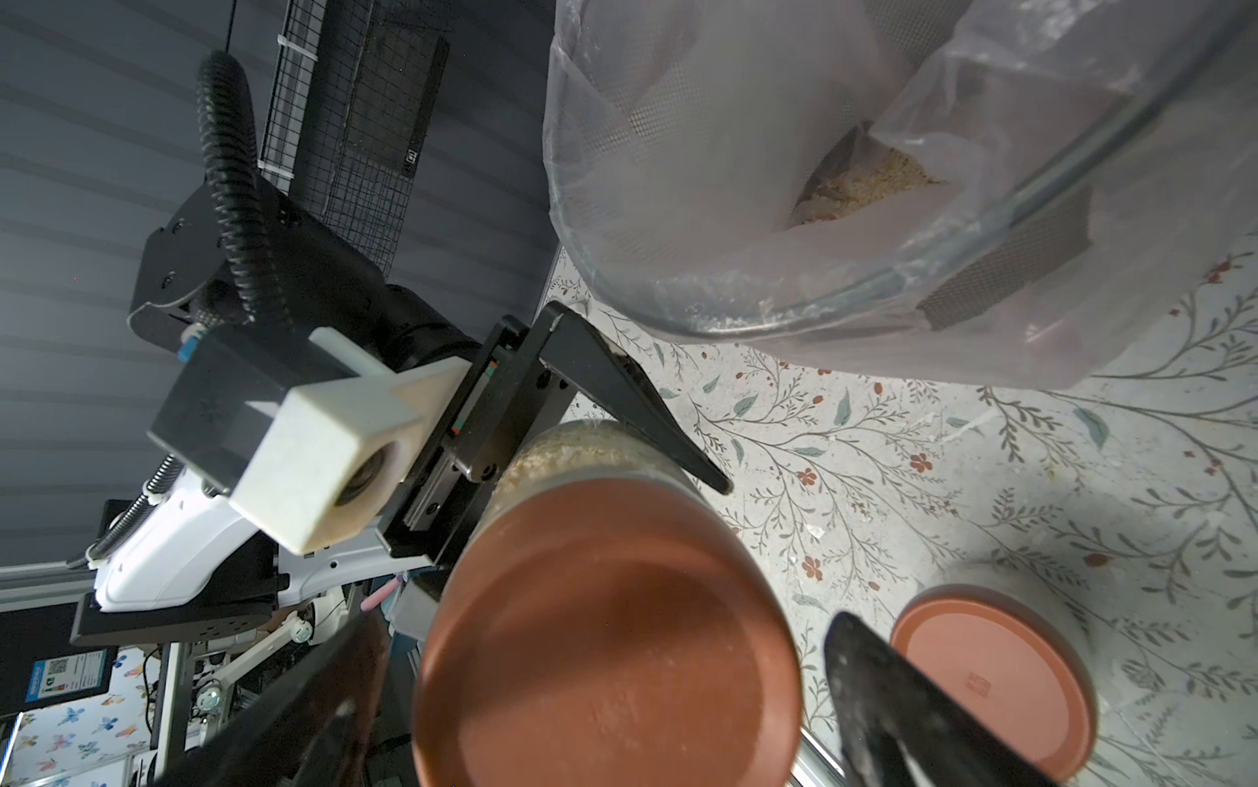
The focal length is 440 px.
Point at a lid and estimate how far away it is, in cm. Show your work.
Position in the image: (607, 640)
Endpoints: (432, 632), (789, 632)
Apparent span = 789 − 432 = 357 px
Physical span ≈ 7.0 cm
Depth = focal length × physical span / apparent span = 440 × 7.0 / 357 = 8.6 cm
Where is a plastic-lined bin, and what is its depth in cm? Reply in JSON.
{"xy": [715, 204], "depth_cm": 31.6}
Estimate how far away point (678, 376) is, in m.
0.525
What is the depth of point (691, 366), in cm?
51.3
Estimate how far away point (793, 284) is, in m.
0.140
